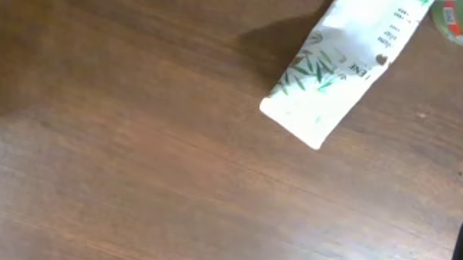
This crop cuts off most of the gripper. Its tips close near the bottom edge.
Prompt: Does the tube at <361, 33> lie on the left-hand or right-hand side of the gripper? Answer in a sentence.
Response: To reach the tube at <361, 33>, the hand has to go right.

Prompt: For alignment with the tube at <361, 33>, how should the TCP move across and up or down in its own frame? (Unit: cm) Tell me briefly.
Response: Shift 9.7 cm right and 4.3 cm down.

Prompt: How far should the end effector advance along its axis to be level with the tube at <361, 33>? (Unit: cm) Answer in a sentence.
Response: The gripper's remaining advance to be level with the tube at <361, 33> is 24.7 cm.

